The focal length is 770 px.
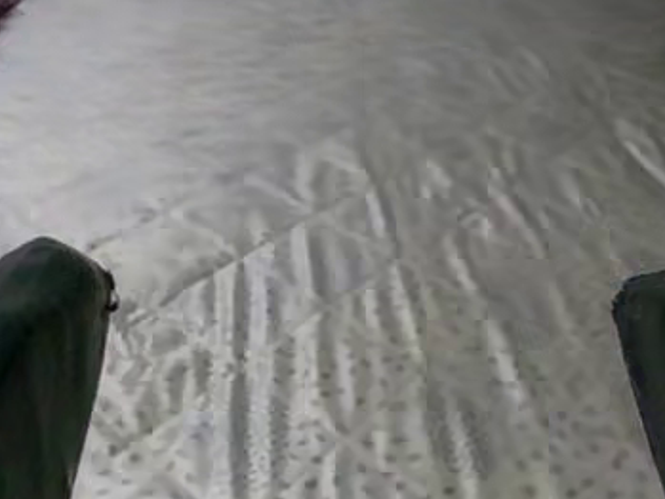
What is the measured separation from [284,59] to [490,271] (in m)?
0.46

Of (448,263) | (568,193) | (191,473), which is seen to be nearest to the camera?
(191,473)

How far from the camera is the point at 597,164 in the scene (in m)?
0.87

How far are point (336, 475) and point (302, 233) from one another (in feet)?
0.87

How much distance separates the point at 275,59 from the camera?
100.9cm

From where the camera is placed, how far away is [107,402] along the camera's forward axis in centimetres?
53.6

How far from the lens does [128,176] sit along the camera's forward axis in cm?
76.5

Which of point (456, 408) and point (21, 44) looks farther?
point (21, 44)

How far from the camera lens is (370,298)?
0.65 metres

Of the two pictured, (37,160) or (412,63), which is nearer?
(37,160)

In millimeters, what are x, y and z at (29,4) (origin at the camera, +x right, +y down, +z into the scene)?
(-430, -347, 1087)

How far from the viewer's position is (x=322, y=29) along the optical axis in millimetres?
1104

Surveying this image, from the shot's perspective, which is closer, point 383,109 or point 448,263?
point 448,263

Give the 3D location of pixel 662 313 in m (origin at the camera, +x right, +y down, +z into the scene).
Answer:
(0.040, 0.008, 0.095)

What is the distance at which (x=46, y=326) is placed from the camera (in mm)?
79

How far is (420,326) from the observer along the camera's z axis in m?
0.63

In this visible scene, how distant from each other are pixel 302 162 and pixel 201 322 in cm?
26.1

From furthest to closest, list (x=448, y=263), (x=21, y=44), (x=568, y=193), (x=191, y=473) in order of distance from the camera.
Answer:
(x=21, y=44), (x=568, y=193), (x=448, y=263), (x=191, y=473)

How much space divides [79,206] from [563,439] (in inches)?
18.35

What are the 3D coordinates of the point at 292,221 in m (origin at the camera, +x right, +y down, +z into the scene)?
(-0.038, -0.026, 0.729)

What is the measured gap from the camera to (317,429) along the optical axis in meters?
0.53

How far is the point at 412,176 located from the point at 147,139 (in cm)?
28.3

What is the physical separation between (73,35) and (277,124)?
346 millimetres
